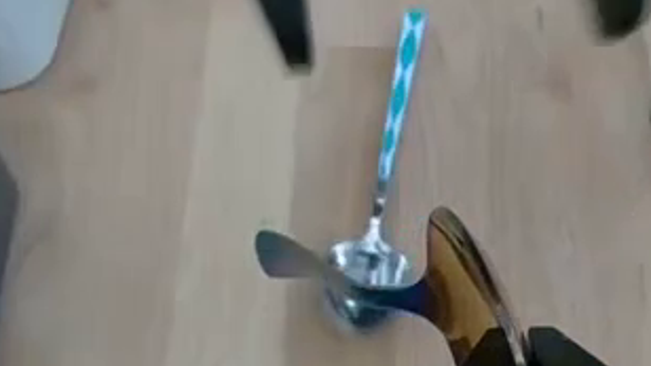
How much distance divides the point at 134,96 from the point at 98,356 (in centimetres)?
12.4

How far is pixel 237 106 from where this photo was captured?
34.4cm

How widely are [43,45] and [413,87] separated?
0.17 metres

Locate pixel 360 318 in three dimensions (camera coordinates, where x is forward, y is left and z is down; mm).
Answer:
(287, -15, 57)

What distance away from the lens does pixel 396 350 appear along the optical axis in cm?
28.9

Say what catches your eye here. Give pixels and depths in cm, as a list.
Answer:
- blue-handled spoon (383, 161): 32.1 cm
- metal spoon (463, 276): 11.6 cm

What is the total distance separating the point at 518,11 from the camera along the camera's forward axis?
37.0 cm

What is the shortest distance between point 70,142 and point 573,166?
23.6 cm

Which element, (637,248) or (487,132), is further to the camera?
(487,132)

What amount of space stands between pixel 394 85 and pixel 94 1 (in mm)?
156

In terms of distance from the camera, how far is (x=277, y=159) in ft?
1.09

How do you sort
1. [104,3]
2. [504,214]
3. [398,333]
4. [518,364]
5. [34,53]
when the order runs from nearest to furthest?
[518,364] → [398,333] → [504,214] → [34,53] → [104,3]

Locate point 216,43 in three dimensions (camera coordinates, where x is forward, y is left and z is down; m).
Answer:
(0.360, 0.052, -0.069)

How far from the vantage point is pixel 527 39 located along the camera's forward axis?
362mm

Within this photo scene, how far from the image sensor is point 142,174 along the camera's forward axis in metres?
0.33

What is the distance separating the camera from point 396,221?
1.036 ft

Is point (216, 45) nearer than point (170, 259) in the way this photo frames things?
No

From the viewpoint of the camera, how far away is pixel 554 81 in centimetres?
34.9
